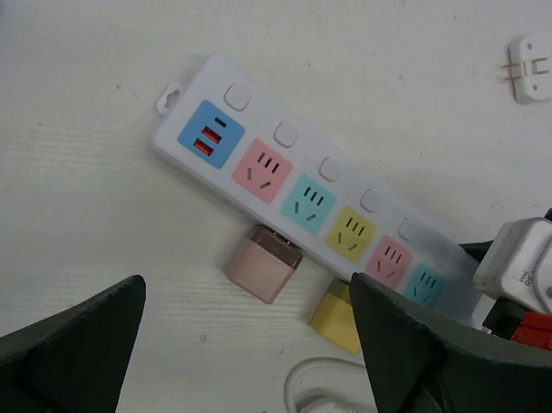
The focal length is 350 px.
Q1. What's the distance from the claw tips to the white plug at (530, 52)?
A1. It's 379 millimetres.

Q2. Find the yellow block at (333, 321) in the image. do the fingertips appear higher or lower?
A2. The fingertips are higher in the image.

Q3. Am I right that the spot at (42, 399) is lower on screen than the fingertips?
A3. Yes.

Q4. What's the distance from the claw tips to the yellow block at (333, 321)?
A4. It's 143 millimetres.

